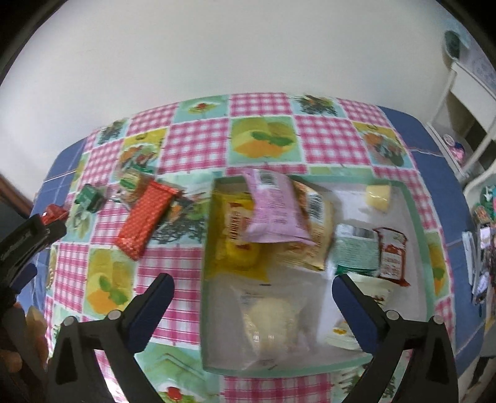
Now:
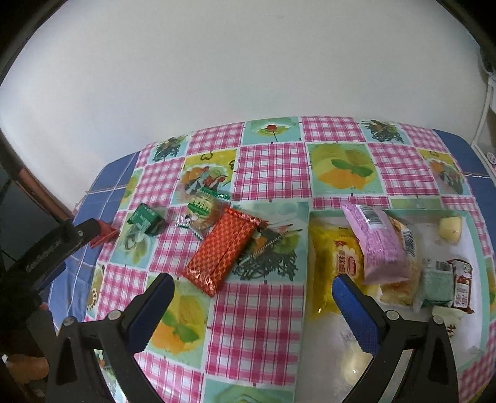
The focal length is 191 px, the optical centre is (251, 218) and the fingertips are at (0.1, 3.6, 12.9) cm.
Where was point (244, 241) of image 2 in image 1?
[161, 209]
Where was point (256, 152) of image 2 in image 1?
[183, 129]
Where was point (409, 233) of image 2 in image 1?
[315, 196]
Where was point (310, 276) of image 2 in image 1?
[210, 236]
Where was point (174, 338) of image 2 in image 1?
[110, 302]
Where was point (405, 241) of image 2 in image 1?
[309, 204]
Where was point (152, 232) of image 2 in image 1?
[93, 209]
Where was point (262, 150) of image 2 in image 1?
[189, 127]
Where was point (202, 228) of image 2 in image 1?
[131, 200]
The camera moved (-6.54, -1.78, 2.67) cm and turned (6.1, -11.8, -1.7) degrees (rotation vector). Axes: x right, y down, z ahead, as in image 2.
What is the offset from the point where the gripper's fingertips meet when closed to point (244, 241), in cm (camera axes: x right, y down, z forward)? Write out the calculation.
Match in image 1: (161, 209)
Lens distortion: too large to triangulate
Depth by eye ~ 25.0 cm
Right of the camera = (x - centre x) * depth / focal length = (244 - 251) * 25.0 / 191 = -0.9 cm
Down from the camera = (y - centre y) * depth / focal length = (241 - 218) * 25.0 / 191 = 3.0 cm
From the fingertips = (right, down, depth) - fingertips = (-0.9, 3.0, 25.0) - (0.1, 3.6, 12.9) = (-1.0, -0.6, 12.1) cm
Between the fingers? no
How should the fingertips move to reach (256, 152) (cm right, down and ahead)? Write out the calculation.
Match in image 1: (183, 129)
Lens distortion: too large to triangulate
Depth by eye ~ 33.8 cm
Right of the camera ~ 1.0 cm
Down from the camera ~ -12.1 cm
From the fingertips = (right, down, depth) - fingertips = (1.0, -12.1, 33.8) - (0.1, 3.6, 12.9) = (0.9, -15.7, 20.9) cm
Between the fingers? no
